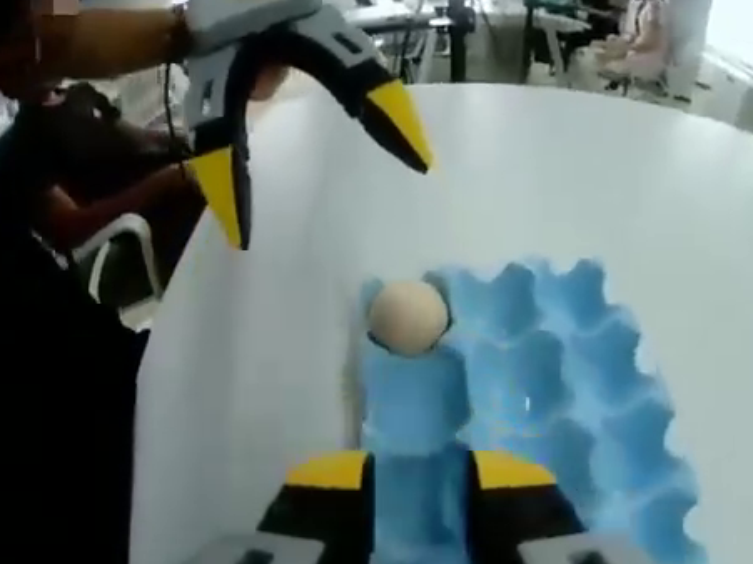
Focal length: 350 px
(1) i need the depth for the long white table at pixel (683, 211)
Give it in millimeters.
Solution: ~282 millimeters
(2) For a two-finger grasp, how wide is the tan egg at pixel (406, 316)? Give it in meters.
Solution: ~0.042 meters
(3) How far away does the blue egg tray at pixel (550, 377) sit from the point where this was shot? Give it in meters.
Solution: ~0.155 meters
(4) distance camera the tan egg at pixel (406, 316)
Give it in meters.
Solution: ~0.156 meters
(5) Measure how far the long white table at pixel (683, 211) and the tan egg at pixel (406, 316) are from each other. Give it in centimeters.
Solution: ~31.9 centimeters
